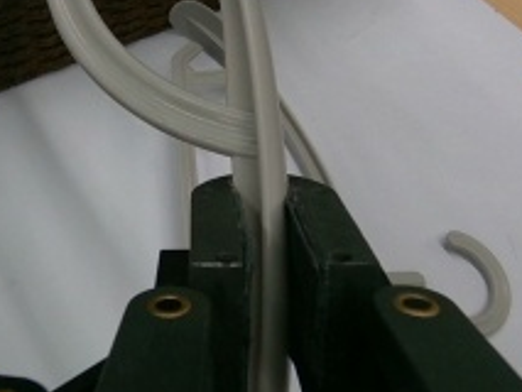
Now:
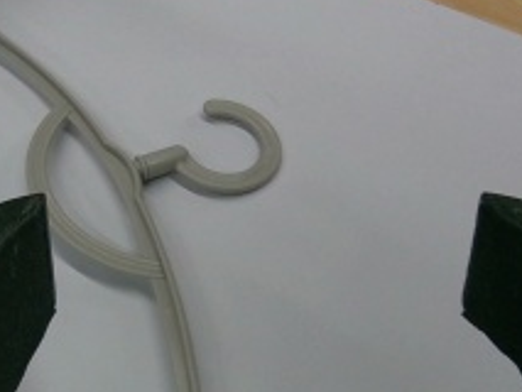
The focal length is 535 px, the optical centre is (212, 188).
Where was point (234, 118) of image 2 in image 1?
[471, 257]
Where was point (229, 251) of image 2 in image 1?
out of view
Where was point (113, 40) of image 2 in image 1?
[375, 129]
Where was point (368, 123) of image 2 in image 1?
out of view
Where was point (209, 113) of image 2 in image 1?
[450, 244]
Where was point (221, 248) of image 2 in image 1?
hidden
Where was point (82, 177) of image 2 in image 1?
hidden
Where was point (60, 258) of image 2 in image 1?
hidden
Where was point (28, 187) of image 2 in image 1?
hidden
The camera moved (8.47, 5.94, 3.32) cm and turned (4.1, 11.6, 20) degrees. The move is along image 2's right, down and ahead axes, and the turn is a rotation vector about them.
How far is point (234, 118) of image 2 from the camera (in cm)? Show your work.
Match in image 1: (471, 257)
Lens distortion: small
Without the rotation = (471, 257) rotated by (-4.1, -11.6, -20) degrees = (364, 220)
Disparity in x = 364 - 234 = 130 px
Pixels from centre = 364 - 212 = 152 px
Depth = (focal length * move right - pixels from centre * move ahead) / disparity = (535 * 8.47 - 152 * 3.32) / 130 = (4531.45 - 504.64) / 130 = 4026.81 / 130 = 31.0 cm
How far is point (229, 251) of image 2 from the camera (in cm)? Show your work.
Match in image 1: out of view, so can't triangulate
Depth by eye ~ 25.3 cm
